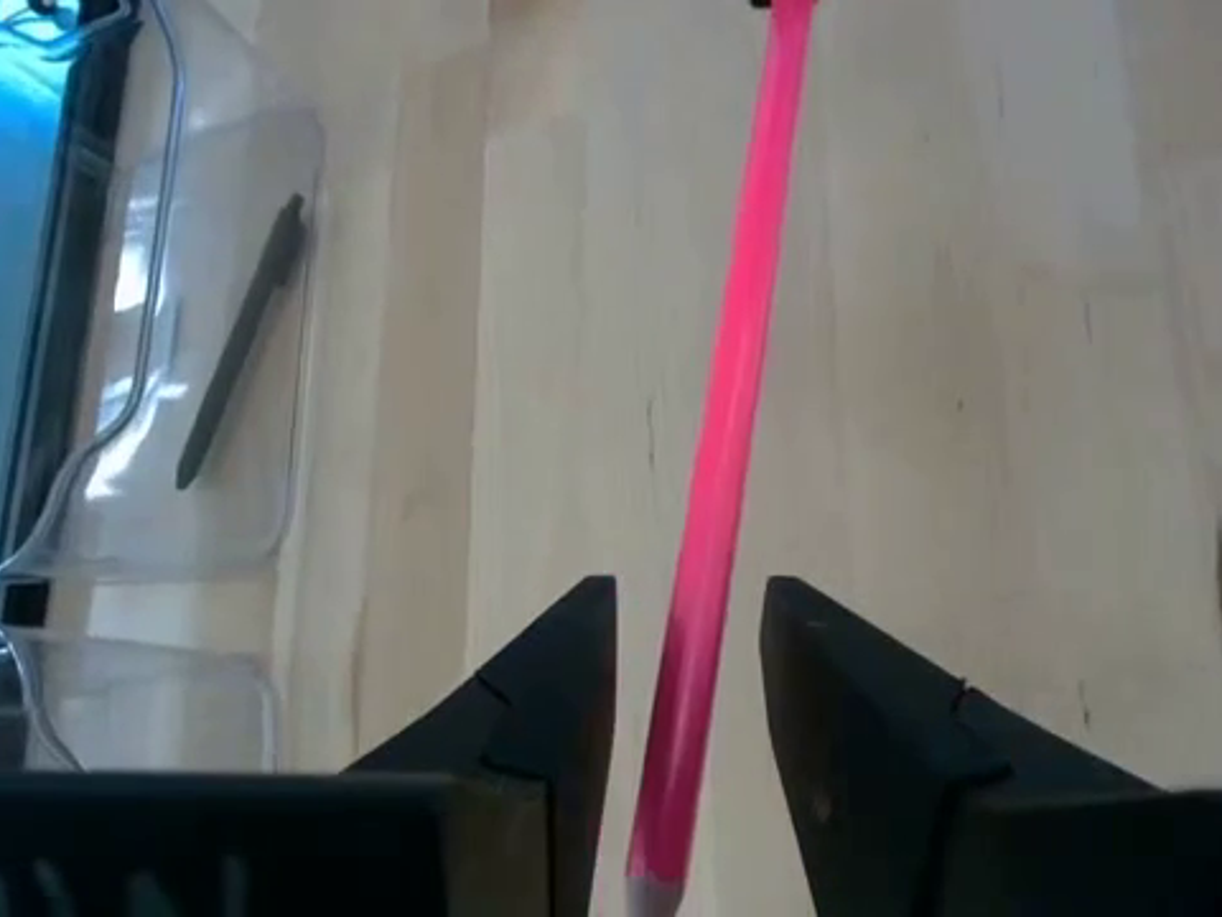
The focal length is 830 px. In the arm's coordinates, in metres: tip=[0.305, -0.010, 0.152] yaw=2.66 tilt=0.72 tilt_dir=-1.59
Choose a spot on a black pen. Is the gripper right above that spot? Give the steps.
Black pen: pixel (278, 258)
Where the gripper would land: (840, 663)
Gap right in the image ~ -0.239 m
Gap up in the image ~ 0.189 m
Image right, in the arm's axes = (cos(yaw), sin(yaw)) = (cos(2.66), sin(2.66)) = (-0.886, 0.463)
Image up, in the arm's axes = (-sin(yaw), cos(yaw)) = (-0.463, -0.886)
Move = gap right * image right + gap up * image up = -0.239 * (-0.886, 0.463) + 0.189 * (-0.463, -0.886) = (0.124, -0.278) m
Target = tip + move = (0.305, -0.010) + (0.124, -0.278) = (0.429, -0.288) m
Distance to move = sqrt(0.124**2 + (-0.278)**2) = 0.304 m
Lined up (within 0.02 m)? 0.304 >= 0.02, so no
